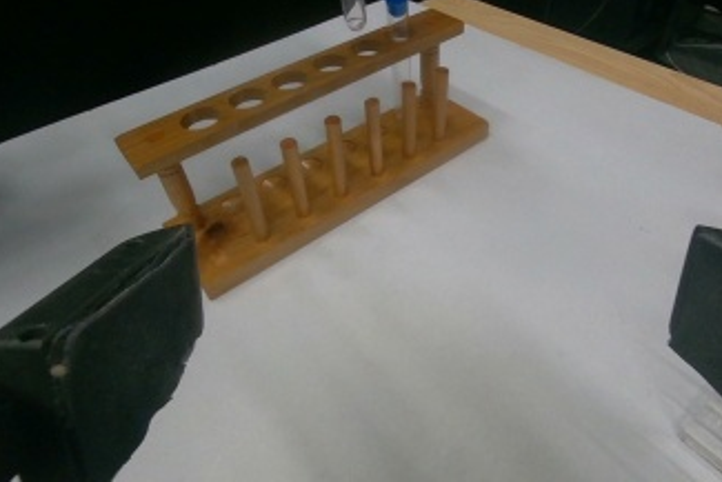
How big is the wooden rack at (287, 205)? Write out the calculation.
Real size ≈ 21.5 cm
Edge pixels: (178, 210), (439, 58)
Size in the image = √((439 − 178)² + (210 − 58)²) = 302 px
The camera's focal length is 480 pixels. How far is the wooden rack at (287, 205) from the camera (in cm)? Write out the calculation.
Distance from the camera = focal length × real size / size in the image = 480 × 21.5 / 302 = 34.2 cm
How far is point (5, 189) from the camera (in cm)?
37.2
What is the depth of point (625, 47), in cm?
149.5
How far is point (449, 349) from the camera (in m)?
0.257
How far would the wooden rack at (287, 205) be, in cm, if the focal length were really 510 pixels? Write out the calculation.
Distance from the camera = focal length × real size / size in the image = 510 × 21.5 / 302 = 36.3 cm
